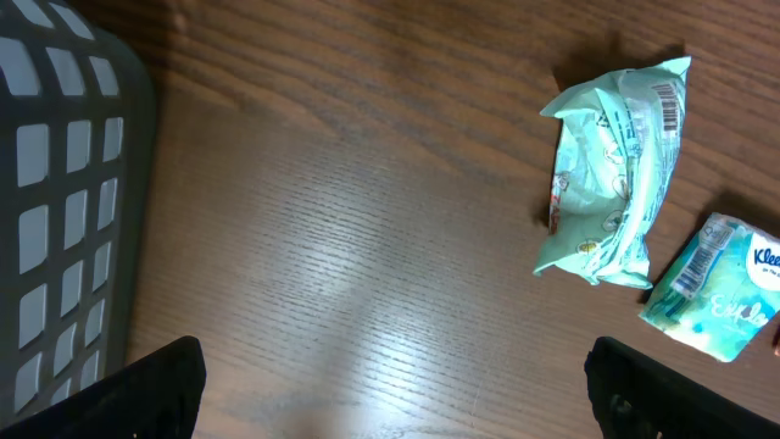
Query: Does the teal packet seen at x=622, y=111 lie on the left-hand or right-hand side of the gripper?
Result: Right, judging by the image.
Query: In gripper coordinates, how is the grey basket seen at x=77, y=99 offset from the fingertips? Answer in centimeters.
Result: 12.7 cm left, 4.6 cm up and 9.3 cm forward in the gripper frame.
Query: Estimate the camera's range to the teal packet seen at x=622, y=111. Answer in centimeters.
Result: Roughly 18.2 cm from the viewpoint.
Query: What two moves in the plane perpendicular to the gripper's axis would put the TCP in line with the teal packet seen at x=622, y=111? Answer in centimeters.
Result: To center the teal packet seen at x=622, y=111 on the tool axis, the gripper moves 10.7 cm right and 3.7 cm up.
